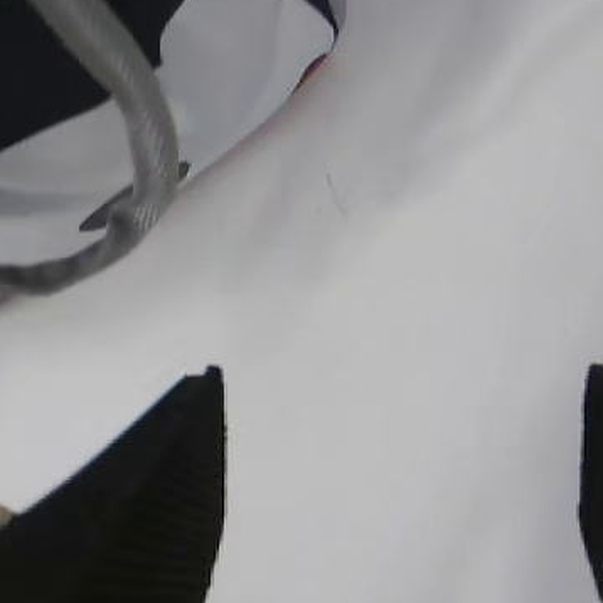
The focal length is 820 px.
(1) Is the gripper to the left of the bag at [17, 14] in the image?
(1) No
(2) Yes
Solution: 1
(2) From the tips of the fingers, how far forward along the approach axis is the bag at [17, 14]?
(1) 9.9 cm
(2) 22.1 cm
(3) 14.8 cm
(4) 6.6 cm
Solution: 3
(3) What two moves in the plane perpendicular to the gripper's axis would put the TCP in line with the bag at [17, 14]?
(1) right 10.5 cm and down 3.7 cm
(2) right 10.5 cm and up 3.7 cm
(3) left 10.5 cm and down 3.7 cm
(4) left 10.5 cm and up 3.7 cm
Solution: 4
